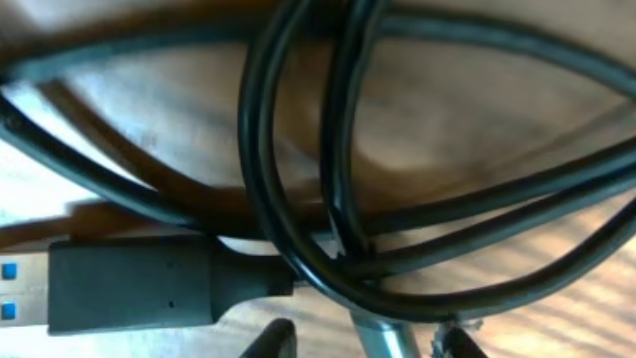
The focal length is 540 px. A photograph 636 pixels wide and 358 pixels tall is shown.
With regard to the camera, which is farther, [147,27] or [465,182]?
[465,182]

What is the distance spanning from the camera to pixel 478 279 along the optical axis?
0.11m

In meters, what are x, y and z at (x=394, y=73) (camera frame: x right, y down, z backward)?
(0.012, -0.016, -0.081)

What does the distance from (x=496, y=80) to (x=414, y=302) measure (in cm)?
4.2

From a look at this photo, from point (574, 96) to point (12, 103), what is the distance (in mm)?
86

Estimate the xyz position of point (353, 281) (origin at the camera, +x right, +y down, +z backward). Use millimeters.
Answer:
(6, 17, -93)

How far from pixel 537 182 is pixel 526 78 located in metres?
0.02

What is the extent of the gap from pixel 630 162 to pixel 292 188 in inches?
2.32

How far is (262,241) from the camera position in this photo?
9.5 centimetres

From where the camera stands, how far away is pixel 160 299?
3.62 inches

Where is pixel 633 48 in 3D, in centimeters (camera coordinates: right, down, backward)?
(5.2, -2.2, -8.3)

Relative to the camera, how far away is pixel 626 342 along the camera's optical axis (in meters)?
0.13

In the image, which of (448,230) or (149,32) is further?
(448,230)

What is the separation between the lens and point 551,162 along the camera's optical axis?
3.72 inches

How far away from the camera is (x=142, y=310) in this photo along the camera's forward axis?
9.2 centimetres

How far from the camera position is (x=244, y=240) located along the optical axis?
3.69 inches

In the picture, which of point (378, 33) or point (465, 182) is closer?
point (378, 33)

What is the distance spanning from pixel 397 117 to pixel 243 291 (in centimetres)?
4.0

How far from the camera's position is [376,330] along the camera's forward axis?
0.335ft

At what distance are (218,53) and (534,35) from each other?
0.05 meters

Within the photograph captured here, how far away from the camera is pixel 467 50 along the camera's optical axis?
0.264ft
